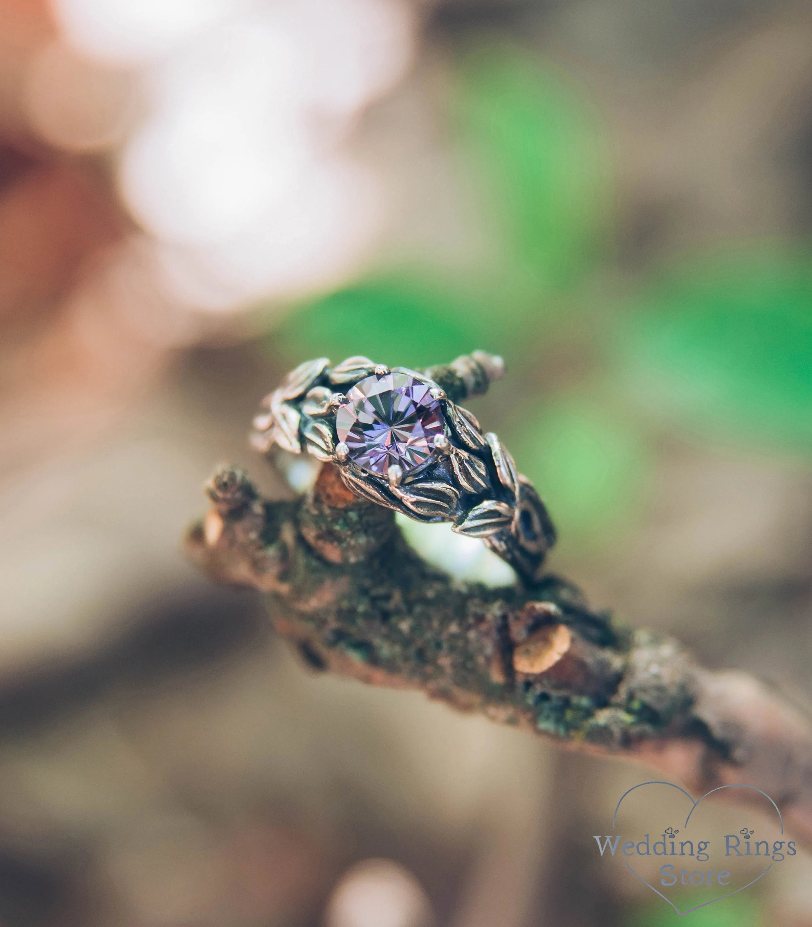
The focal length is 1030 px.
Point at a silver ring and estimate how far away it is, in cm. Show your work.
Pixel: (413, 446)
Edge pixels: (285, 379), (555, 535)
Size in the image = √((555 − 285)² + (535 − 379)²) = 312 px
True size ≈ 1.8 cm
Distance from the camera = focal length × true size / size in the image = 1030 × 1.8 / 312 = 5.9 cm
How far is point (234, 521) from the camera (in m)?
0.064
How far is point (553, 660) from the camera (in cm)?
6.5
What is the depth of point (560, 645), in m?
0.065
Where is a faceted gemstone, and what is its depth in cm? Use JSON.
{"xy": [389, 423], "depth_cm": 5.8}
